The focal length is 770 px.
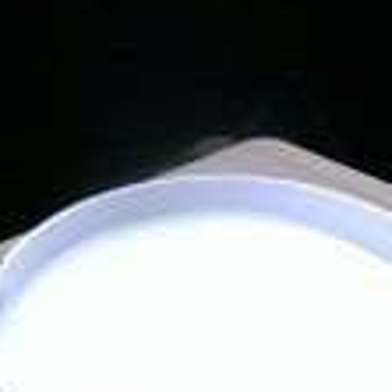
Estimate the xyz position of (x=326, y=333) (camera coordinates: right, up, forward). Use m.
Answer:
(0.014, -0.014, 0.080)

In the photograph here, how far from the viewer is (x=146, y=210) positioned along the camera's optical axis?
0.335 feet

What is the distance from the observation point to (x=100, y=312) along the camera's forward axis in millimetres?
83

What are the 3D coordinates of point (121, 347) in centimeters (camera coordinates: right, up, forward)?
(-0.8, -1.6, 7.7)

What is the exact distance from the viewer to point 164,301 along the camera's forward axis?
0.279 ft

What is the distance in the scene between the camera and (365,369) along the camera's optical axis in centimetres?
7.5

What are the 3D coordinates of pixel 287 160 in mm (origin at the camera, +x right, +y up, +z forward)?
(67, 25, 582)

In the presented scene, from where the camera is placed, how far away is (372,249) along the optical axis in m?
0.095

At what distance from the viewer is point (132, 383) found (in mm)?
72

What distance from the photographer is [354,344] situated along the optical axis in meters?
0.079

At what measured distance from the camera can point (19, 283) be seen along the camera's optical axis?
0.283 ft

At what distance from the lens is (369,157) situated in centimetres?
152.5
